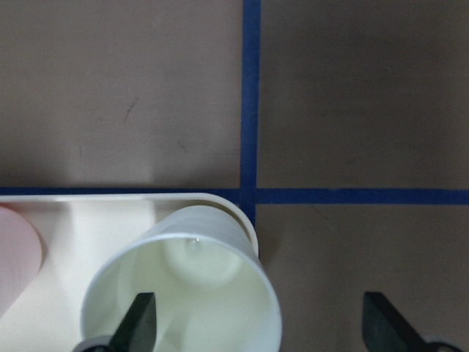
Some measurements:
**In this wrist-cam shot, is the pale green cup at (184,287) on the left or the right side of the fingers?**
left

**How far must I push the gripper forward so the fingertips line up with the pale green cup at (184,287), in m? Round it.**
0.05

